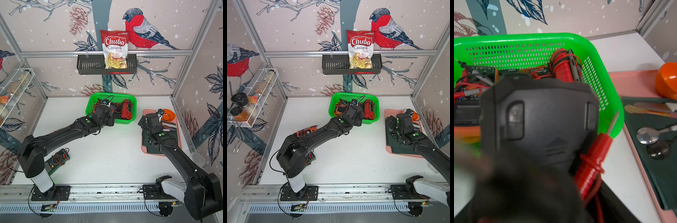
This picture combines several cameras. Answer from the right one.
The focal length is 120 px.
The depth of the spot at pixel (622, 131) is 357 millimeters.
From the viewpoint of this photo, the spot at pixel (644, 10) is 569 millimeters away.
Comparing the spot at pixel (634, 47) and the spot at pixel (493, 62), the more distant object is the spot at pixel (634, 47).
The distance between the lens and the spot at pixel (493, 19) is 335 millimeters.
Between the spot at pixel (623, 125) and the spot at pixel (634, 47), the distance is 333 millimeters.
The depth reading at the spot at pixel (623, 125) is 355 millimeters.
